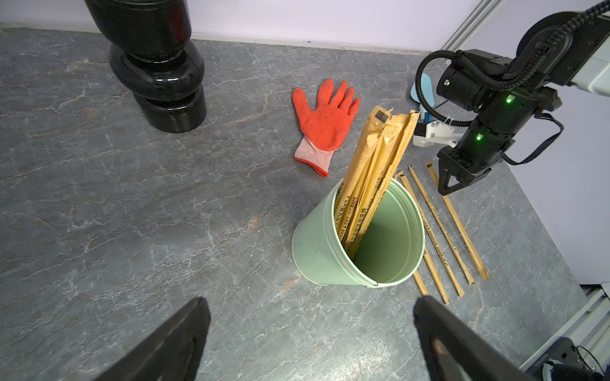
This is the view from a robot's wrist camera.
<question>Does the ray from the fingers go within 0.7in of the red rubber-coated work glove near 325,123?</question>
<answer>nope</answer>
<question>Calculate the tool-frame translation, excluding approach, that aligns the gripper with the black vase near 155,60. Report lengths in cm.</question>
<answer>The gripper should go 17.2cm to the left and 9.9cm up.</answer>
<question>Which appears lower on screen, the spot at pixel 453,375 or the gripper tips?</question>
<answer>The spot at pixel 453,375 is lower in the camera image.</answer>
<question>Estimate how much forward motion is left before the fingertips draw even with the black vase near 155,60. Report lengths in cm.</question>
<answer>About 21.4cm, forward only.</answer>
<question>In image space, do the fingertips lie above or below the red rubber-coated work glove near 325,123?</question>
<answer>In the picture, the fingertips are below the red rubber-coated work glove near 325,123.</answer>
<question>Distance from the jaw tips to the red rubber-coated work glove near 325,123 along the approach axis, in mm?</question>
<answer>The red rubber-coated work glove near 325,123 is 369mm ahead.</answer>
